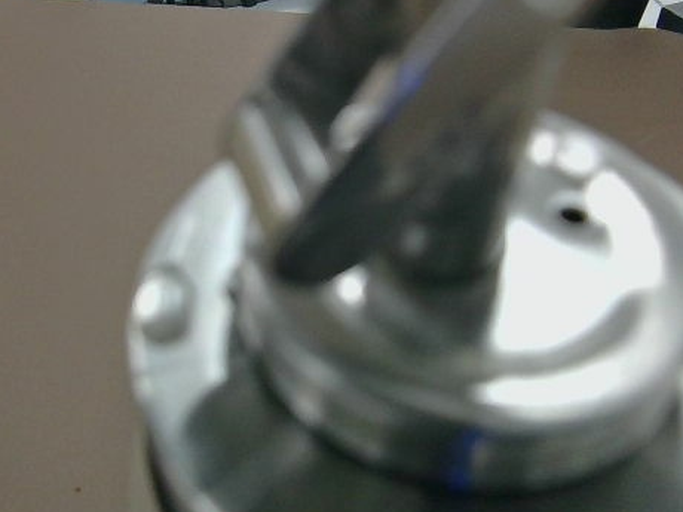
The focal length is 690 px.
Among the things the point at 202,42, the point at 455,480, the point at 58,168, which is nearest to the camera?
the point at 455,480

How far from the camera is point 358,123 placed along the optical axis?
0.13 meters

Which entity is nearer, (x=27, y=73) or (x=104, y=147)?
(x=104, y=147)

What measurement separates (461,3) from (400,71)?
0.01 metres

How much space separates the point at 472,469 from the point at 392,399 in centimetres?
1.9

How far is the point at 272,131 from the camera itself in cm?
13.5

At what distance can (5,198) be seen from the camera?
1.091ft

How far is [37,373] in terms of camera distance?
27.2 centimetres

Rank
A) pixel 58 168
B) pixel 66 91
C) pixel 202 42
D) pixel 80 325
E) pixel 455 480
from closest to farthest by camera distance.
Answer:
pixel 455 480 < pixel 80 325 < pixel 58 168 < pixel 66 91 < pixel 202 42

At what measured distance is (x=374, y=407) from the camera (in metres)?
0.12

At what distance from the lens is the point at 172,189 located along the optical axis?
34.4cm

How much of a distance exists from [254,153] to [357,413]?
0.174ft

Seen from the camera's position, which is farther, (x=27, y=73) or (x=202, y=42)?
(x=202, y=42)

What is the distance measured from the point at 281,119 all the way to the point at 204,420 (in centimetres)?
6.2

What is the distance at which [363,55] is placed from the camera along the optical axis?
12.1 centimetres

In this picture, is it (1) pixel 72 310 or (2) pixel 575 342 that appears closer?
(2) pixel 575 342

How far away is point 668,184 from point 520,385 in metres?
0.29

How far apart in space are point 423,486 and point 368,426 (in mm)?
16

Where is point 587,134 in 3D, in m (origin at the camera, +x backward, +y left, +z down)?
(-0.389, -0.136, -0.068)

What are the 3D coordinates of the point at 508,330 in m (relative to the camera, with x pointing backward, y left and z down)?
(-0.130, -0.031, 0.014)

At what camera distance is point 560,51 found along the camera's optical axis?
0.44 meters

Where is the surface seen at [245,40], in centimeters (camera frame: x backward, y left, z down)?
(-43.3, 6.1, -13.8)

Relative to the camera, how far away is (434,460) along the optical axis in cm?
12.4
